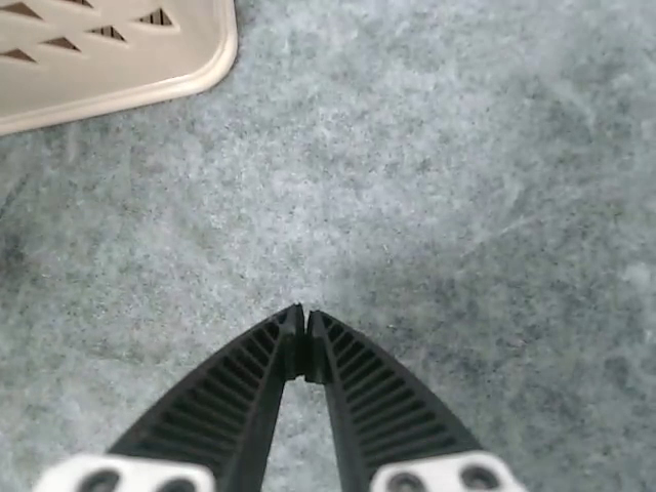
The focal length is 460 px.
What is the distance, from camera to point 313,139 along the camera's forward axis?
161 mm

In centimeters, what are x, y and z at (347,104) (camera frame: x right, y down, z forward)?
(0.4, -5.0, 16.1)

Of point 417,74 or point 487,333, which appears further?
point 417,74

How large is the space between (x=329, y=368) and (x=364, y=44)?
0.116m

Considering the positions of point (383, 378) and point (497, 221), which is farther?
point (497, 221)

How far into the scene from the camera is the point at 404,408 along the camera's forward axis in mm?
89

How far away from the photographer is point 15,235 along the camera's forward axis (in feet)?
0.571

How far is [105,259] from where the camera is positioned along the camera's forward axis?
0.544 ft

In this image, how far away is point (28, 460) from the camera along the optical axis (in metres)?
0.155

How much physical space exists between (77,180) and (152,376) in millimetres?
79

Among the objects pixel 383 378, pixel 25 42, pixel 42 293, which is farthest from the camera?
pixel 42 293

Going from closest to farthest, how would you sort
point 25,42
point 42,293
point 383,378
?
point 383,378 < point 25,42 < point 42,293

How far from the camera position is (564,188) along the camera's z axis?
5.60 inches

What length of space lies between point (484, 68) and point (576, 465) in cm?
12.4

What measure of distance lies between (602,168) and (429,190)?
2.03 inches

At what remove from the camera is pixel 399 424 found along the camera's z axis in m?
0.085

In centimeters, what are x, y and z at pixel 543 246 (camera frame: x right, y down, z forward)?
(6.2, 0.0, 14.0)

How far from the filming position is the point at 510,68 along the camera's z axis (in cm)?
15.3

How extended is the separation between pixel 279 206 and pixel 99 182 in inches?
2.76

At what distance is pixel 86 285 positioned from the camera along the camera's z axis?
165 millimetres

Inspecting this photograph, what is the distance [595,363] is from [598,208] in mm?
45

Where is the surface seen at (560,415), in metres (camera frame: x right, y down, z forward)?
(0.062, 0.047, 0.130)

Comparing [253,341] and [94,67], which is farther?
[94,67]
